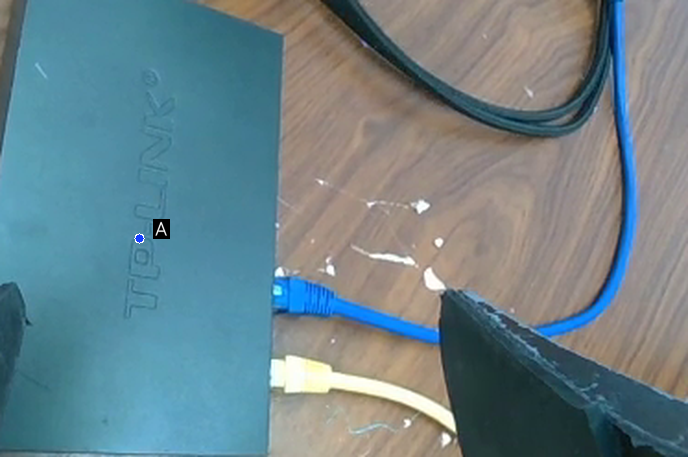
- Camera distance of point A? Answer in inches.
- 9.1 inches
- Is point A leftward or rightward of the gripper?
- left
